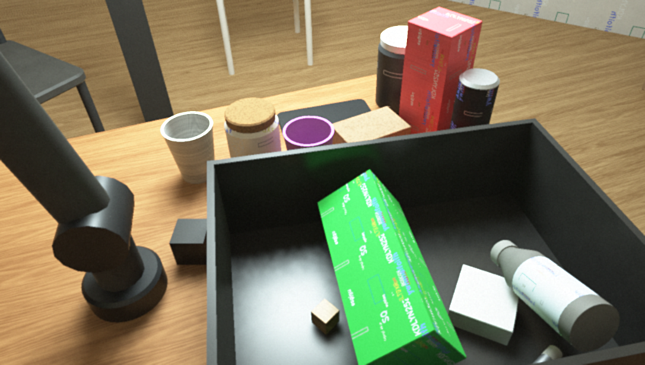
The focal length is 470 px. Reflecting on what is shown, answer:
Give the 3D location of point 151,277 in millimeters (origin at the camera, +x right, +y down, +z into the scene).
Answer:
(-188, 105, 519)

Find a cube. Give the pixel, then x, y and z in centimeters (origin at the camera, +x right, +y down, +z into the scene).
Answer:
(189, 242), at (-15.5, 7.0, 55.0)

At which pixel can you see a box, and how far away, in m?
(436, 67), 0.654 m

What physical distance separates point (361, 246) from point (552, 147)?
0.839 ft

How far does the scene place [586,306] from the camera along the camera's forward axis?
39.6 cm

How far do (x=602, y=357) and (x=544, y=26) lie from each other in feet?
8.515

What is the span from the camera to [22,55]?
1409 mm

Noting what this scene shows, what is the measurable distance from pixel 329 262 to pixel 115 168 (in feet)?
1.232

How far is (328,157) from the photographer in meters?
0.552

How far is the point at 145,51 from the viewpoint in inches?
64.51

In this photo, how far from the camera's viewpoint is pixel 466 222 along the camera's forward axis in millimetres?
613

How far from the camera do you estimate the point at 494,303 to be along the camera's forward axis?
491mm

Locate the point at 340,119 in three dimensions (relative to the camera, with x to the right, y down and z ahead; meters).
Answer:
(0.030, -0.106, 0.789)

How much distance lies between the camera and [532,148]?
0.582 metres

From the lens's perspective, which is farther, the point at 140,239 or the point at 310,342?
the point at 140,239

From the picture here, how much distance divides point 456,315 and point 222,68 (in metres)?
2.018

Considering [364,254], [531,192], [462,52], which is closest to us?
[364,254]

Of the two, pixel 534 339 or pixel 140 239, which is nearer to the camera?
pixel 534 339

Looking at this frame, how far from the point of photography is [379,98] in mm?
807
